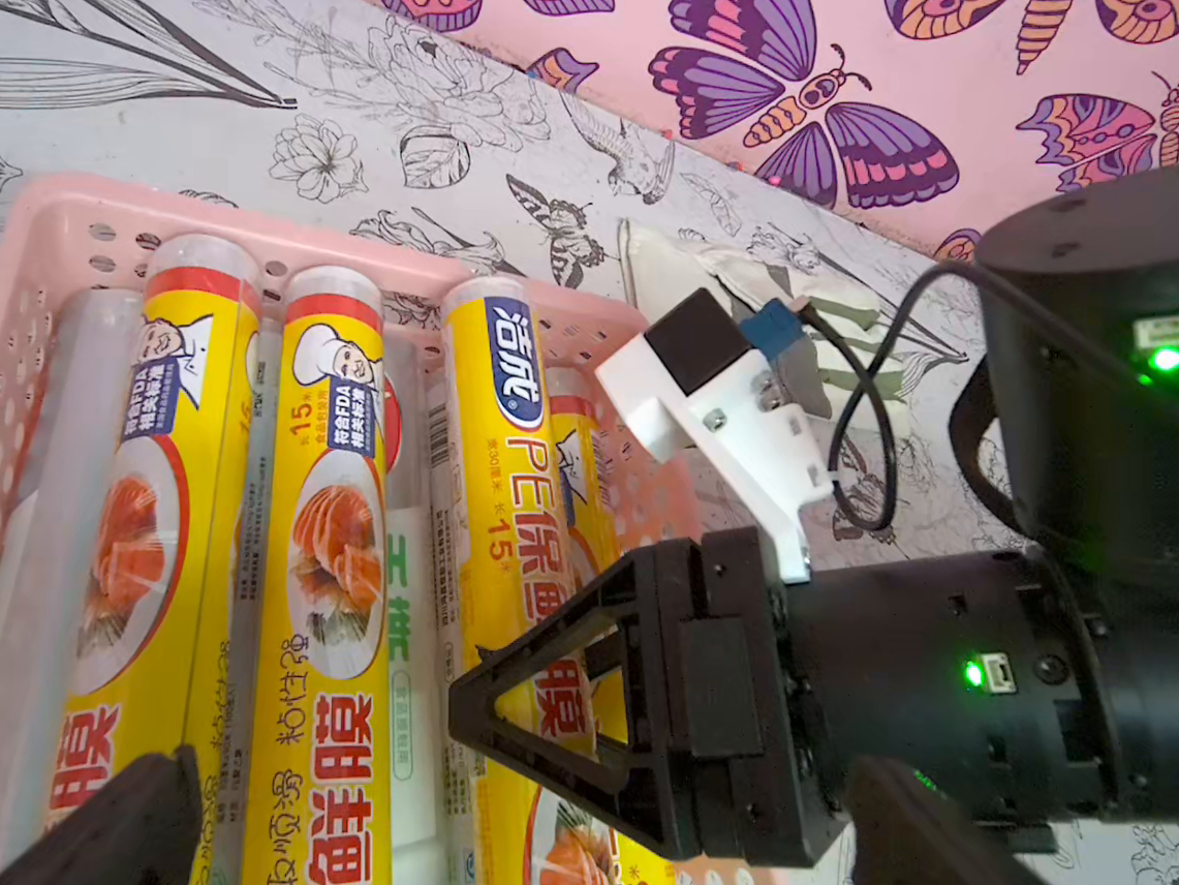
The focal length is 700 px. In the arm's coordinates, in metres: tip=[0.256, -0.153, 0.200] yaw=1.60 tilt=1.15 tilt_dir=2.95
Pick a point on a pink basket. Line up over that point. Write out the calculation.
Pink basket: at (86, 227)
Going straight down, the gripper lands at: (333, 861)
Offset right in the image ≈ -0.112 m
Offset up in the image ≈ 0.173 m
Image right, in the arm's axes = (cos(yaw), sin(yaw)) = (cos(1.60), sin(1.60)) = (-0.029, 1.000)
Image up, in the arm's axes = (-sin(yaw), cos(yaw)) = (-1.000, -0.029)
Move = offset right * image right + offset up * image up = -0.112 * (-0.029, 1.000) + 0.173 * (-1.000, -0.029) = (-0.170, -0.117) m
Goal = tip + move = (0.256, -0.153) + (-0.170, -0.117) = (0.086, -0.270) m
Distance to move = sqrt((-0.170)^2 + (-0.117)^2) = 0.206 m
Already lined up (within 0.02 m)? 0.206 >= 0.02, so no
